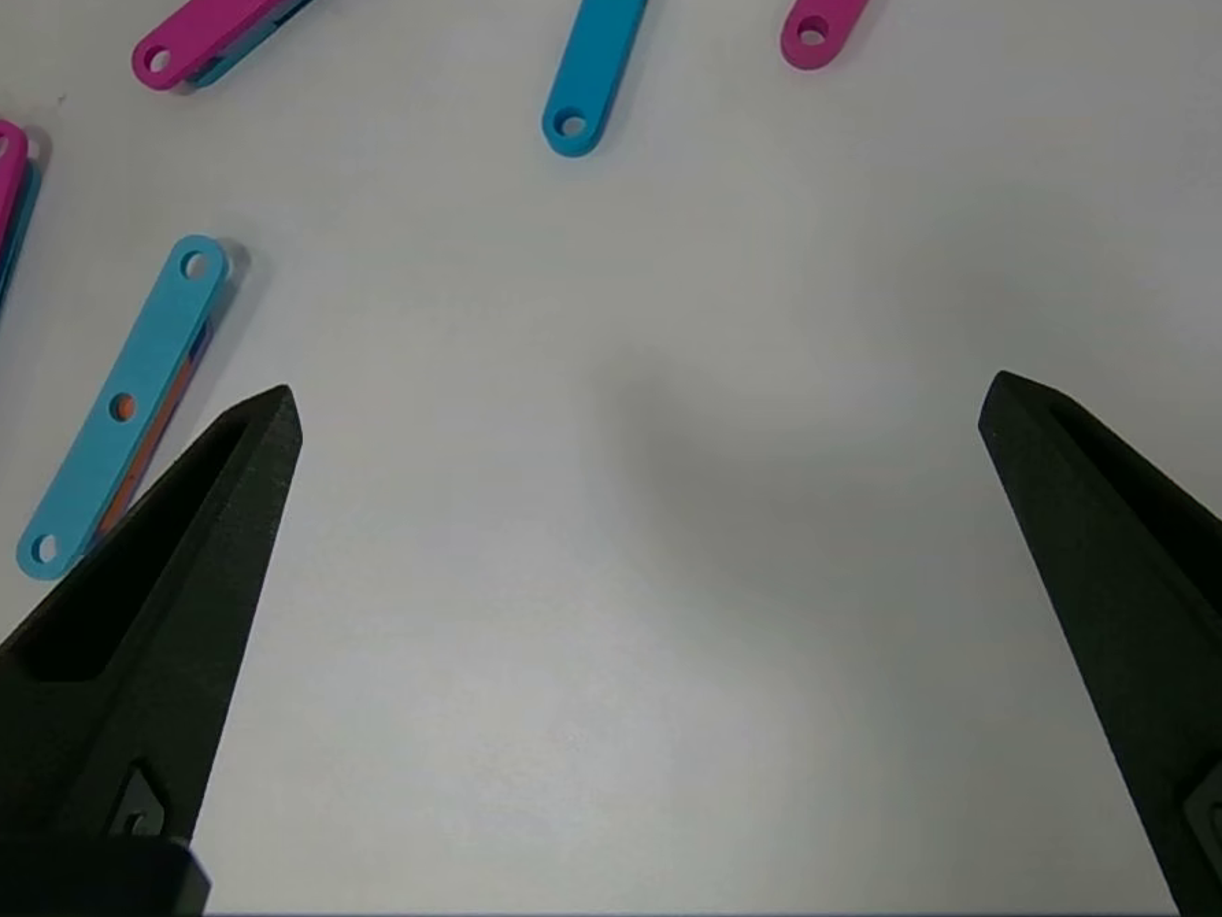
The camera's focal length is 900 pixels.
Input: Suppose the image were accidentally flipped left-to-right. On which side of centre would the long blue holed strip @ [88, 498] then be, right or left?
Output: right
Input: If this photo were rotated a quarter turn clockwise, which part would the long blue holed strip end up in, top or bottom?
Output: top
